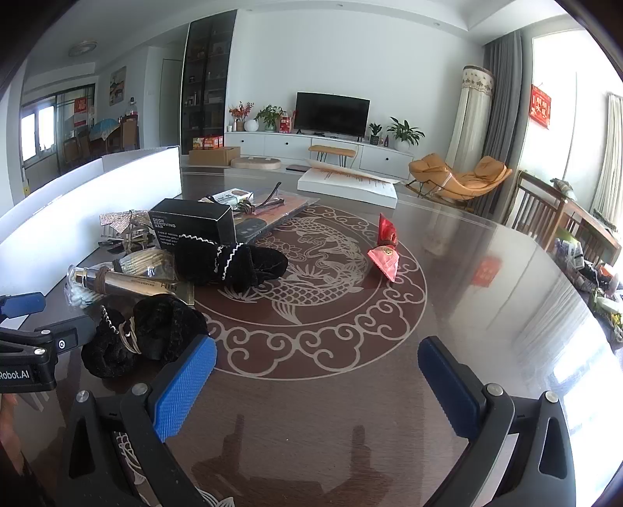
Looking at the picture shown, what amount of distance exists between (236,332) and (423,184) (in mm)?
2079

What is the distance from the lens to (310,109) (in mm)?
2454

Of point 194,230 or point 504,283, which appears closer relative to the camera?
point 194,230

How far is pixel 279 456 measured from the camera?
0.111 meters

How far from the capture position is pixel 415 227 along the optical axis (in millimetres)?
397

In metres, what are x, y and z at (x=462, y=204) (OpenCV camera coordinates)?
(1.583, -0.683, 2.177)

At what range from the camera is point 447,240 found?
37.6cm

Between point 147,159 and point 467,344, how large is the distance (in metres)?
0.517

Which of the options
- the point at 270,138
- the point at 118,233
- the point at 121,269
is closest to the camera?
the point at 121,269

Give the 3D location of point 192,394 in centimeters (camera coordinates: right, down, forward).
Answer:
(-5.0, 5.1, 7.7)

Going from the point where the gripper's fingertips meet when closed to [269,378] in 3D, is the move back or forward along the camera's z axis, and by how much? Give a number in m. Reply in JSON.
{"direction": "forward", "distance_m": 0.027}

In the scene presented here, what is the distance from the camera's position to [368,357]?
0.179 m

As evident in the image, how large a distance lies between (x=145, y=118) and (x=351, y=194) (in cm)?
470.6

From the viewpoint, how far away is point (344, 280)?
25.7cm

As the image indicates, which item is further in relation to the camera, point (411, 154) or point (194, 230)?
point (411, 154)

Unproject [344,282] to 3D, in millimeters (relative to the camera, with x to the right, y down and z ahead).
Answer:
(31, 15, 254)

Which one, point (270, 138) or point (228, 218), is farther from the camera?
point (270, 138)

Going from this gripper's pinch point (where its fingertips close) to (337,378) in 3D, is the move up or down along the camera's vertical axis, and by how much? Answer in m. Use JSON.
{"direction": "down", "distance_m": 0.044}

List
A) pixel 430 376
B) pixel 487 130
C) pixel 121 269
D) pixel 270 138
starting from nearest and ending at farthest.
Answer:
pixel 430 376, pixel 121 269, pixel 487 130, pixel 270 138

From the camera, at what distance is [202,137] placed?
99.82 inches

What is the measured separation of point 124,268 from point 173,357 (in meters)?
0.132

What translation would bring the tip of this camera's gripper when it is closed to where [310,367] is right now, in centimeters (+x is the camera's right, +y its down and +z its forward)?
(-0.5, 3.7, 3.8)

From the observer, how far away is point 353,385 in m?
0.158

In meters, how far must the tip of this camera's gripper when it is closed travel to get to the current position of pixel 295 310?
0.086

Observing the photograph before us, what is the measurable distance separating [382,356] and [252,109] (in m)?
3.363

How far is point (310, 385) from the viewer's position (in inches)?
6.13

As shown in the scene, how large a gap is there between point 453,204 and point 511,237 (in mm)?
2037
